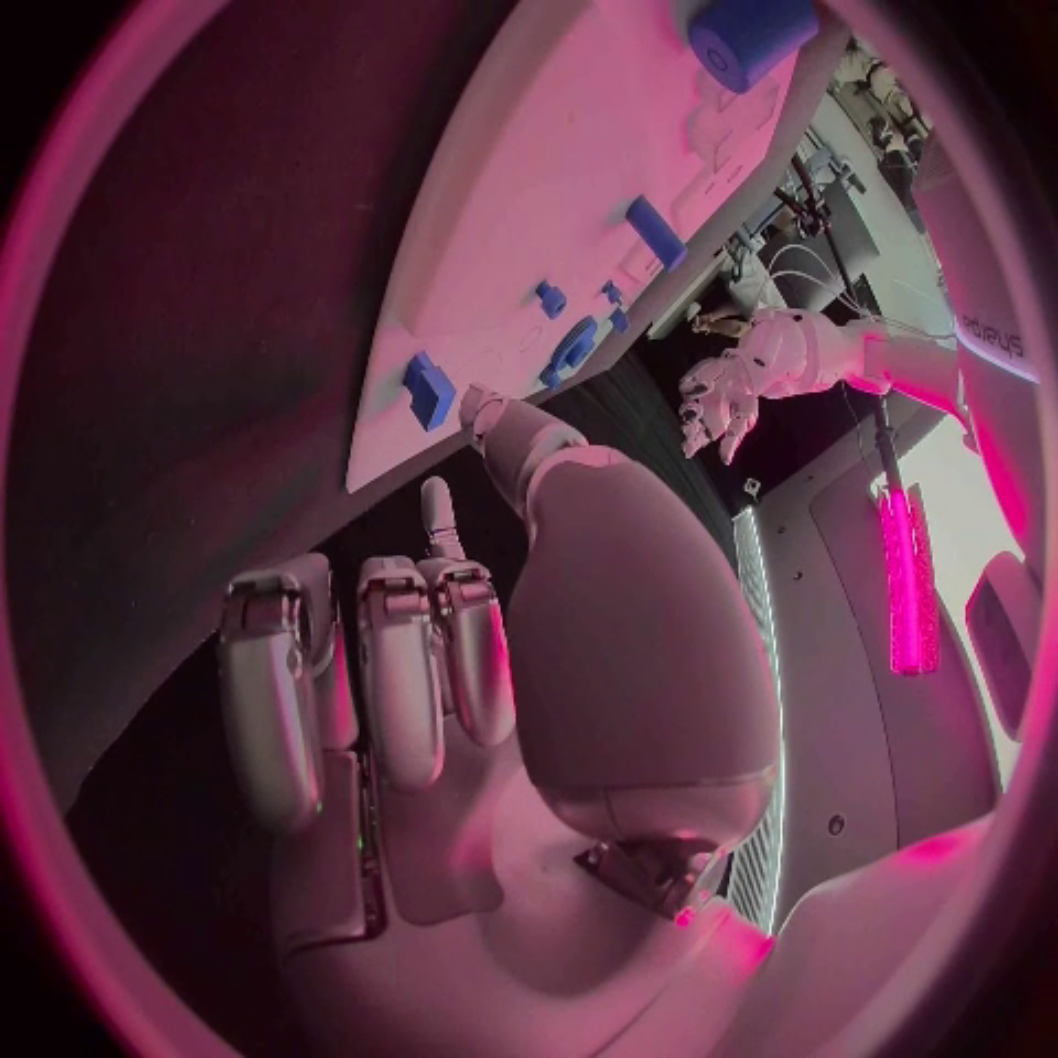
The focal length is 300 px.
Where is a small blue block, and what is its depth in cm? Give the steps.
Location: (430, 391)
Edges: (412, 401), (445, 376)
Apparent size = √((445 − 412)² + (401 − 376)²) = 41 px
Physical size ≈ 1.9 cm
Depth = focal length × physical size / apparent size = 300 × 1.9 / 41 = 13.9 cm
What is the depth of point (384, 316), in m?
0.099
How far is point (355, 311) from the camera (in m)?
0.091
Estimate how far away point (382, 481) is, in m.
0.224
